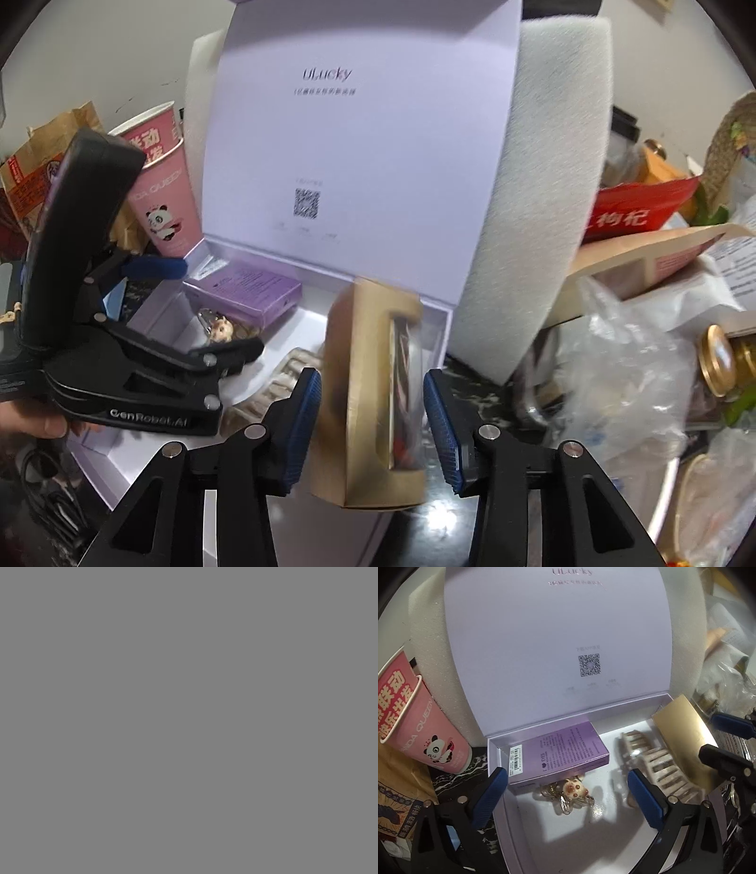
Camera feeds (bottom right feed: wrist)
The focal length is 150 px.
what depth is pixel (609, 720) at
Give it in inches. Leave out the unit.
6.4
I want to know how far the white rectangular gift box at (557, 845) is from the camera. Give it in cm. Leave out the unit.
11.8
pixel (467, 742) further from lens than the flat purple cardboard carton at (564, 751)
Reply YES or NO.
YES
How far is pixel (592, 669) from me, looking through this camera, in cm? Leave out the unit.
11.8
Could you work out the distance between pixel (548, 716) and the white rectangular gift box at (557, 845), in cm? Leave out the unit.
14.1
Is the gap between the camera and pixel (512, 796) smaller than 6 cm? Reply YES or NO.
NO
